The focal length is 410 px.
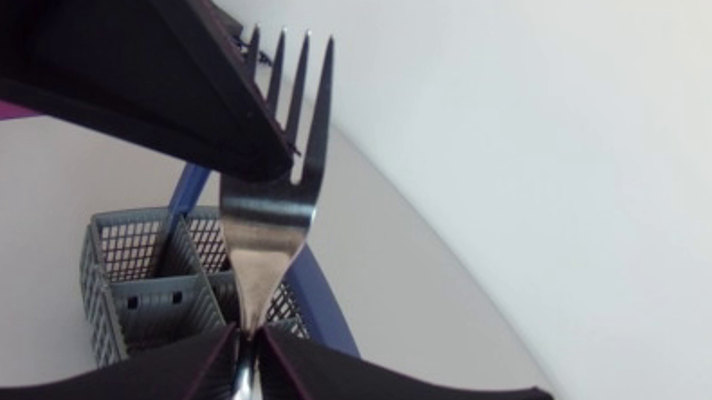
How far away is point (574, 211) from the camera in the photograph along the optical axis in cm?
61.2

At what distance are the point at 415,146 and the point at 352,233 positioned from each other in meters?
0.25

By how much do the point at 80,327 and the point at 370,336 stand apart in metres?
0.33

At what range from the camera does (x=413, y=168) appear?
30.96 inches

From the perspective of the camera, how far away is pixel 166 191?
47.5cm

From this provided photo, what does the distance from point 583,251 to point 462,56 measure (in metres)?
0.39

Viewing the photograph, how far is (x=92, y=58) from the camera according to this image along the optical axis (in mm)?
62

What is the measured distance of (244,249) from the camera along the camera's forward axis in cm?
10.4

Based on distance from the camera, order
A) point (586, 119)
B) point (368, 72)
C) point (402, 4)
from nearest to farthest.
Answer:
point (586, 119)
point (402, 4)
point (368, 72)

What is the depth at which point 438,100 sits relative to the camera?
73.6cm

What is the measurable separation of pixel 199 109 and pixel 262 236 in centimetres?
4.0

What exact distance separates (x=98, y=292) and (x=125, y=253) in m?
0.07

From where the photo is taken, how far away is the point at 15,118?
41.4 cm

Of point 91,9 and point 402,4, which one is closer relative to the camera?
point 91,9

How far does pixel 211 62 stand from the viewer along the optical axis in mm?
68

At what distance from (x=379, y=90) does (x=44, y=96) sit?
2.568ft

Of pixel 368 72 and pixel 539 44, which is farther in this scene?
pixel 368 72

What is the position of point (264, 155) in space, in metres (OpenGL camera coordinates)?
(-0.021, 0.010, -0.091)

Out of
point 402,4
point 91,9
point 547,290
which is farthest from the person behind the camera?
point 402,4

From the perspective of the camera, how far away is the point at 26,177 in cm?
36.4

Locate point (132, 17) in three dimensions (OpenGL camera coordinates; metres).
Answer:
(-0.038, 0.034, -0.060)

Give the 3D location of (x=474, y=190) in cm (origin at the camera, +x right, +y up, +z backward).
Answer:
(21.6, 1.9, -71.8)

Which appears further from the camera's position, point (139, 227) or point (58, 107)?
point (139, 227)
